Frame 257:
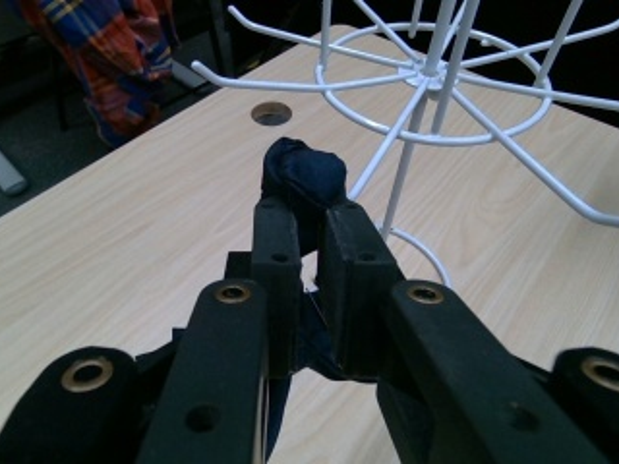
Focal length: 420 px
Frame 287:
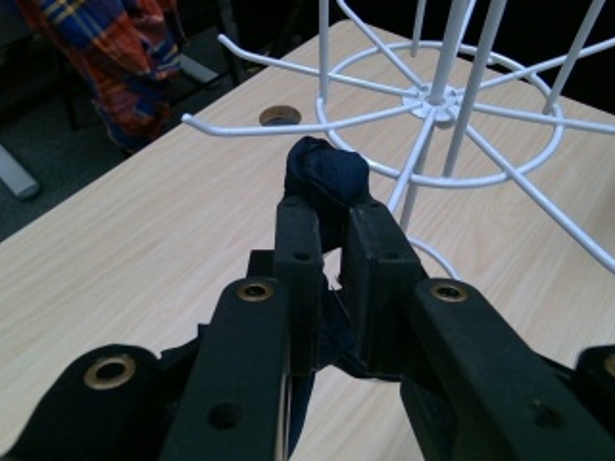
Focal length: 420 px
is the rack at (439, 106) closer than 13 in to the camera yep
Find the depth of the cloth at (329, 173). Around 4.5 in.
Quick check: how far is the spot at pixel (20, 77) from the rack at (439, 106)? I get 78.8 in.
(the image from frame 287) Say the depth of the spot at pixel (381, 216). 4.0 in.
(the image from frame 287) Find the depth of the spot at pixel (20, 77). It's roughly 65.3 in from the lens.
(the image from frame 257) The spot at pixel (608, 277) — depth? 15.1 in or so.
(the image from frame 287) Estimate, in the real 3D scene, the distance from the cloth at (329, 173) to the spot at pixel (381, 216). It comes to 0.9 in.
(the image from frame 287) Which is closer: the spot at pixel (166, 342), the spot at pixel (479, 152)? Looks like the spot at pixel (166, 342).
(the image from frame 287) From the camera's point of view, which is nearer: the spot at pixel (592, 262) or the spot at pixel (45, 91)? The spot at pixel (592, 262) is closest.
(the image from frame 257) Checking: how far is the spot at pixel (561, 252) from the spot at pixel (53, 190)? 19.4 in or so.
